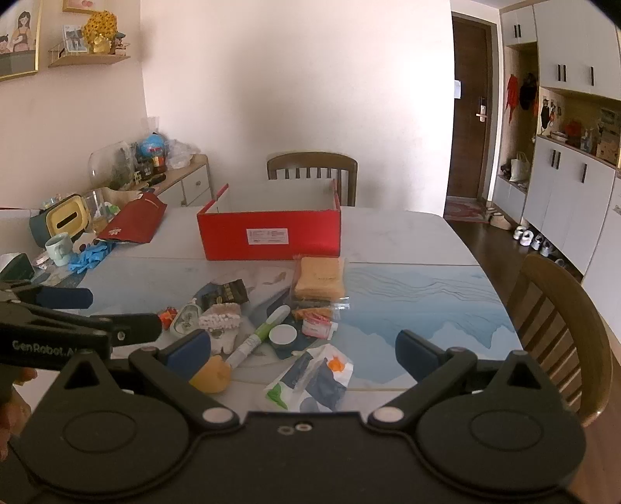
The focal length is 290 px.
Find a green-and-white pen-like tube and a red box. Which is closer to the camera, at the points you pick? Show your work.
Green-and-white pen-like tube: pixel (281, 312), depth ≈ 42.2 cm
Red box: pixel (274, 219), depth ≈ 52.3 cm
Comparison: 42.2 < 52.3
Closer to the camera: green-and-white pen-like tube
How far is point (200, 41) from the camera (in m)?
1.05
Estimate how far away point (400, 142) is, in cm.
127.5
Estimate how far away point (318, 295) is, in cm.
45.4
